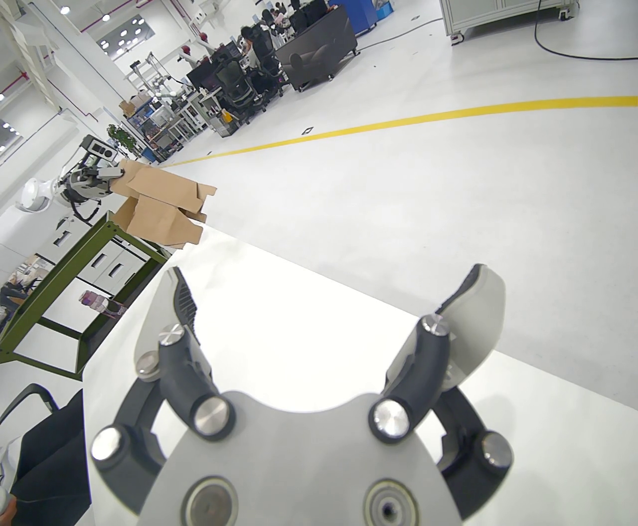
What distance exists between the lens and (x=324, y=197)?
1647 millimetres

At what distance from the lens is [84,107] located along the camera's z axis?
194.24 inches

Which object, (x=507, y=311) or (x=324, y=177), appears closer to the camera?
(x=507, y=311)

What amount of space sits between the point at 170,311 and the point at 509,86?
2127mm

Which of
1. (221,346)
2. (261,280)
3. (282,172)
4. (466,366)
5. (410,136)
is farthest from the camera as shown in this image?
(282,172)

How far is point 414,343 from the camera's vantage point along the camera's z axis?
0.07 meters

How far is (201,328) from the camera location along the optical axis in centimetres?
49.1

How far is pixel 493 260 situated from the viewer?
85.6 centimetres

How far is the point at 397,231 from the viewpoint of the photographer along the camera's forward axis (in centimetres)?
116.8

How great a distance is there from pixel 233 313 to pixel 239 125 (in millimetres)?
3977

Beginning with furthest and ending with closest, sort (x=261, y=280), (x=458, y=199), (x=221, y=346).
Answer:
(x=458, y=199)
(x=261, y=280)
(x=221, y=346)

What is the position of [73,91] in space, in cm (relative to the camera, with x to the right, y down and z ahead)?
(-532.8, -353.0, 472.7)

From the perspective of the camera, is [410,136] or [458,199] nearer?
[458,199]

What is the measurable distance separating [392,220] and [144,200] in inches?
41.95

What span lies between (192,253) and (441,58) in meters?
2.72

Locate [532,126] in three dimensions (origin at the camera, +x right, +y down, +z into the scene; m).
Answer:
(1.130, -0.636, 1.117)

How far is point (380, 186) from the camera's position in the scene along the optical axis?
4.707ft

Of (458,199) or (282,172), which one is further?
(282,172)

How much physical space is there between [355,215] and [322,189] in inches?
17.49

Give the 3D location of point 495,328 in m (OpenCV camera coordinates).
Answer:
(0.056, 0.024, 0.070)

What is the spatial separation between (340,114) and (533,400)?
259.7 centimetres

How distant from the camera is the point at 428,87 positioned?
6.071ft

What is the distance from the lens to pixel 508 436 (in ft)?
0.61
